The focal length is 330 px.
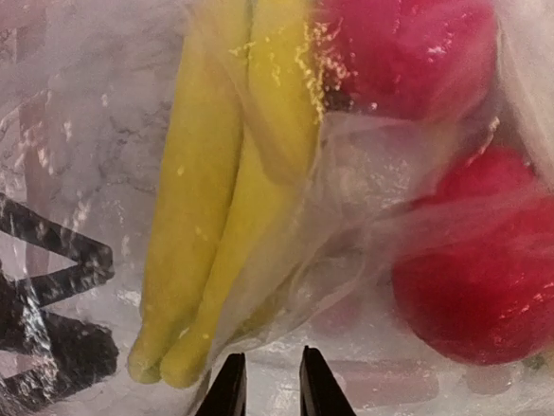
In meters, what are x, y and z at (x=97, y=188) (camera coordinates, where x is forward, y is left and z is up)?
(0.178, 0.110, 0.012)

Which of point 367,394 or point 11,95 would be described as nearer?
point 367,394

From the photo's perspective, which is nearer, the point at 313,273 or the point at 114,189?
the point at 313,273

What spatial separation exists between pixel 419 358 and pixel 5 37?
422 millimetres

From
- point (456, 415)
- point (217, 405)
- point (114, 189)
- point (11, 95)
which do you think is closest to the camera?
point (217, 405)

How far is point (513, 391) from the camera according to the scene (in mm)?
126

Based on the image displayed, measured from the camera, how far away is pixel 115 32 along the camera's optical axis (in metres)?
0.180

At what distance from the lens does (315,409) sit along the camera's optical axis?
68 mm

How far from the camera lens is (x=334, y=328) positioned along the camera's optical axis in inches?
5.76

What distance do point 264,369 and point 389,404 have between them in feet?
0.223

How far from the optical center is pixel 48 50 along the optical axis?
19.6 centimetres

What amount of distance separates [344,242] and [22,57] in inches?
11.83

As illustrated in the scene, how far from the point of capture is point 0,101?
20.7 cm

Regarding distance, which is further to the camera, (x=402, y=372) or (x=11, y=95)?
(x=11, y=95)

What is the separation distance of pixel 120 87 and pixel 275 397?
200 millimetres

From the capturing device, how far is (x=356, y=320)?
0.145 m

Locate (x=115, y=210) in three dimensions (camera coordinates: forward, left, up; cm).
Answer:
(17.6, 9.5, -0.2)

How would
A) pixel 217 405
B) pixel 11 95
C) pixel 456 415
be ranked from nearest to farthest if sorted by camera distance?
pixel 217 405 → pixel 456 415 → pixel 11 95

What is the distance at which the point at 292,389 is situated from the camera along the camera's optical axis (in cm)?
15.0

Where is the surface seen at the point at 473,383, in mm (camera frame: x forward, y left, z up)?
(132, -102, -91)

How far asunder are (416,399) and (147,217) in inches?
6.82

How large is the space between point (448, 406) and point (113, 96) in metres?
0.263

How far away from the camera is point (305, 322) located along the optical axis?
0.482 ft
